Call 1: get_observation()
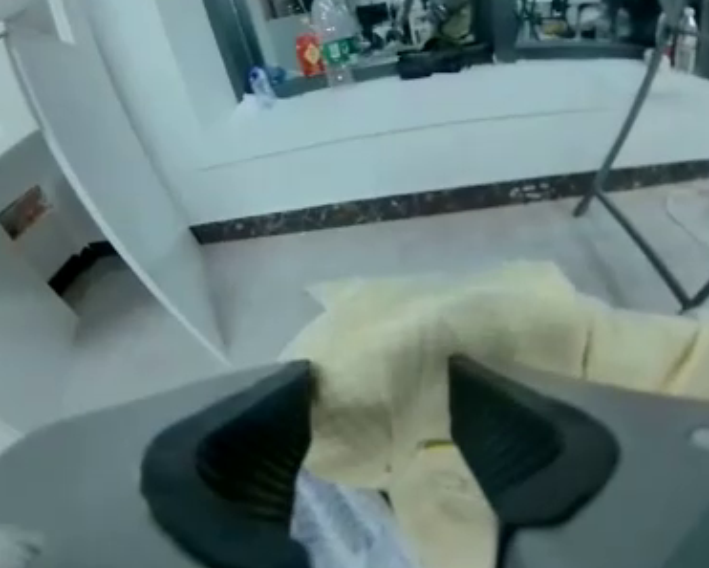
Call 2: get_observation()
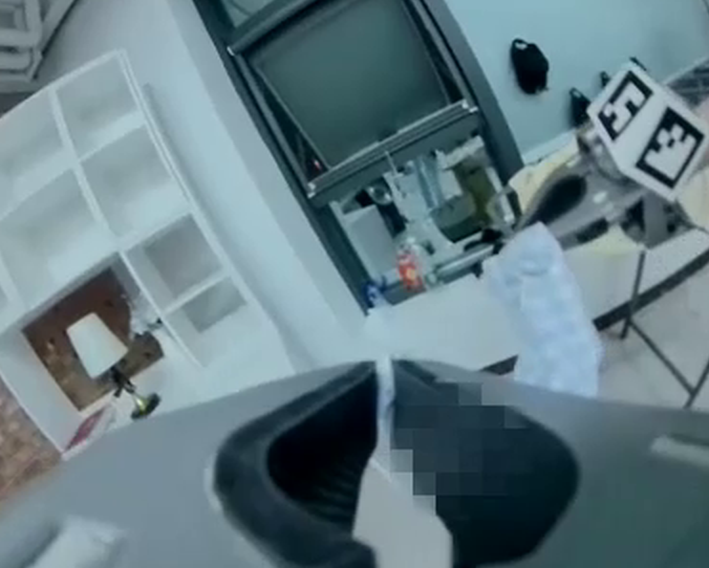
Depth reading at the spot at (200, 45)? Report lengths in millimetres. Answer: 857
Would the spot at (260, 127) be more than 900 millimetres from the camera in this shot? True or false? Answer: True.
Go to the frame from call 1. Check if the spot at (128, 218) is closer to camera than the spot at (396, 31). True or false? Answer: True.
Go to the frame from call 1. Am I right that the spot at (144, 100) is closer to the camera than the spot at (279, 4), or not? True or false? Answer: True.
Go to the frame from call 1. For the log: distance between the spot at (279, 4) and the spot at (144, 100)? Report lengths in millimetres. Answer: 635
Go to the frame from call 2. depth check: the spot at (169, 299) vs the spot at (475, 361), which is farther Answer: spot at (475, 361)
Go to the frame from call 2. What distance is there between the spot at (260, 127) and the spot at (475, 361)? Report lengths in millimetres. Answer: 1390
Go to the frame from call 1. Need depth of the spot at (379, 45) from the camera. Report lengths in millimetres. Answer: 790
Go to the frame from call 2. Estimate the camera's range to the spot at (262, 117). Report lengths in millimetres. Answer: 1108
